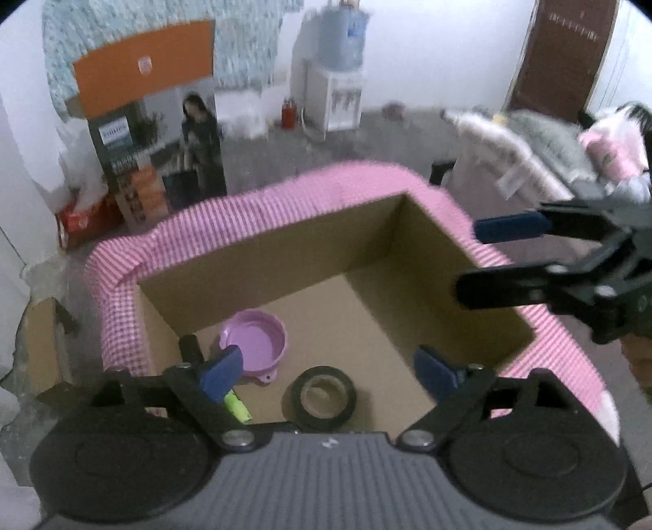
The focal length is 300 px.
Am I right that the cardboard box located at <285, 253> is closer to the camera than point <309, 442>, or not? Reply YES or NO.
NO

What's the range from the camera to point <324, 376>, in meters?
0.296

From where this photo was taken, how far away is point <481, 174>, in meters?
0.676

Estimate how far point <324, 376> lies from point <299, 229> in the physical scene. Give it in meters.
0.149

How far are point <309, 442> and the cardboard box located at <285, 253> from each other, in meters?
0.256

